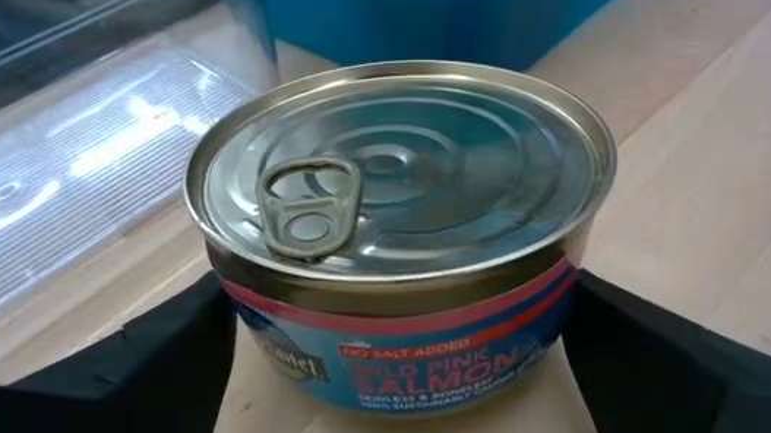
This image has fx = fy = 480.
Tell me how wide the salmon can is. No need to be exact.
6 centimetres
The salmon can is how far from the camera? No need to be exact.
9 centimetres
